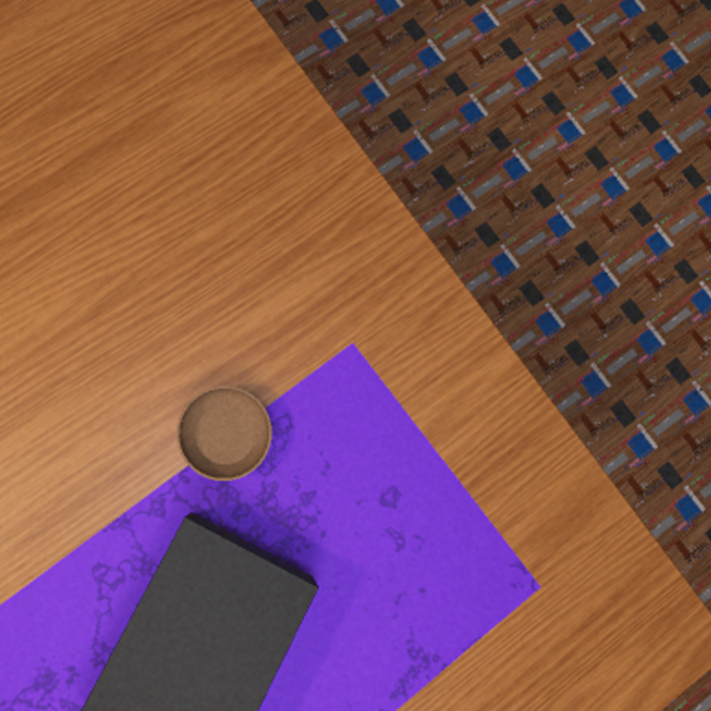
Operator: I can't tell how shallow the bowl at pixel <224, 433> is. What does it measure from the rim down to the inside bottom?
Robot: 0.9 inches
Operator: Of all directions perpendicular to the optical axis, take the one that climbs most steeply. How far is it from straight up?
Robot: 77 deg
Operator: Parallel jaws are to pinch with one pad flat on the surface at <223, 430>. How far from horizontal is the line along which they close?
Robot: 90 deg
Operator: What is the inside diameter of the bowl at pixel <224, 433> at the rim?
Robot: 3.4 inches
